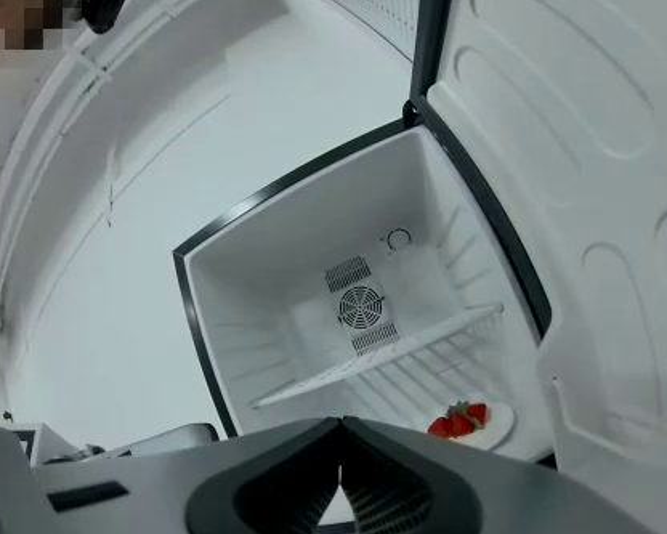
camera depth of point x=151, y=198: 95.1 centimeters
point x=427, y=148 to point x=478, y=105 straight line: 11.3 centimeters
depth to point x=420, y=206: 38.7 centimeters
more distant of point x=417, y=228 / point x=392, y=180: point x=417, y=228
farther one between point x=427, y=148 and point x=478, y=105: point x=427, y=148
